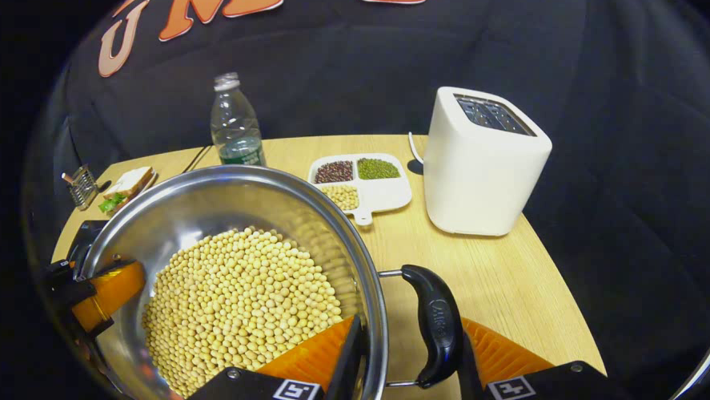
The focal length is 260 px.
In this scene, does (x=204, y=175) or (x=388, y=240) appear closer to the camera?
(x=204, y=175)

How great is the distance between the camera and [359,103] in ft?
1.972

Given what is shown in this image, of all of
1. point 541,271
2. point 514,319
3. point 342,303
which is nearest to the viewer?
point 342,303

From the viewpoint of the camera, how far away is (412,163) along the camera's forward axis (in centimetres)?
47.3

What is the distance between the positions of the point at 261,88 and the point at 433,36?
436 millimetres

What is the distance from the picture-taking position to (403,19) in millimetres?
447

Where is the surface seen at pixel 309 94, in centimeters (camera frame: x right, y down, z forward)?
(-12.1, -29.1, 57.6)

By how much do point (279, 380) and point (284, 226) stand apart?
164 millimetres

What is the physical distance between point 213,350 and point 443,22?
0.745 metres

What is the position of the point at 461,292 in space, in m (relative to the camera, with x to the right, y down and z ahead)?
(0.111, 0.112, 0.240)

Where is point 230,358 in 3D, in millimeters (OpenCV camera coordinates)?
(-100, 128, 139)

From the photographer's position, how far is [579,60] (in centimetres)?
39.0

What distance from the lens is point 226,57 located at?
0.475 meters

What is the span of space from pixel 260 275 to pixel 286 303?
39 millimetres

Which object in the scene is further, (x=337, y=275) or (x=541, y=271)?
(x=541, y=271)

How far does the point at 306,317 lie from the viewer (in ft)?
0.567

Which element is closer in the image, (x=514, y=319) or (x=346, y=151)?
(x=514, y=319)

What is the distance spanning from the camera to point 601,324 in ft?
1.224

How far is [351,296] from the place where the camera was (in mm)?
166

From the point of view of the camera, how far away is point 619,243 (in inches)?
14.64

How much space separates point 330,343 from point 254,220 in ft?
0.526

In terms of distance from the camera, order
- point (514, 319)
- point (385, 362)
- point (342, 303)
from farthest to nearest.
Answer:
point (514, 319), point (342, 303), point (385, 362)

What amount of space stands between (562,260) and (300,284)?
2.611 ft
